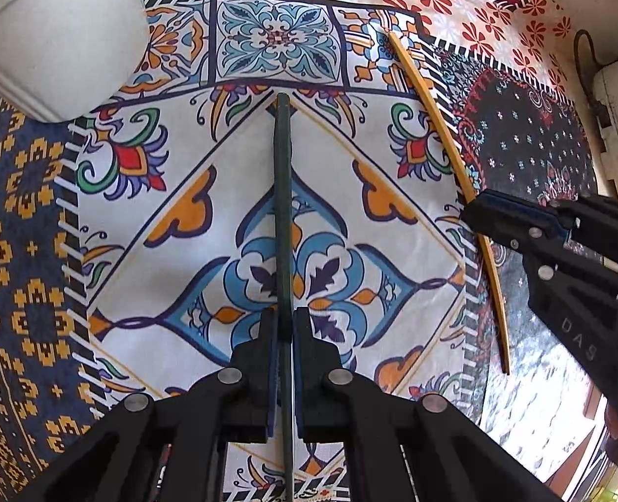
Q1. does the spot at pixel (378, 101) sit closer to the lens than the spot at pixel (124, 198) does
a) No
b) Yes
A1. a

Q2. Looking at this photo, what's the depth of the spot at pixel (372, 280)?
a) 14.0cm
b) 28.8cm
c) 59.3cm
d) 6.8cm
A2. a

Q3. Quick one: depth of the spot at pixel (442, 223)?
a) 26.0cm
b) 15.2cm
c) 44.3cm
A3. b

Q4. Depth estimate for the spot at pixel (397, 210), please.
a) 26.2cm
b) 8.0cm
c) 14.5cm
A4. c

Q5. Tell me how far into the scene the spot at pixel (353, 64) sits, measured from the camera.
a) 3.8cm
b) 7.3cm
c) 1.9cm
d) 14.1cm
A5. d

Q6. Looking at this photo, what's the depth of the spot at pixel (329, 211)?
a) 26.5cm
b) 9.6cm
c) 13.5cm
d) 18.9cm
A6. c

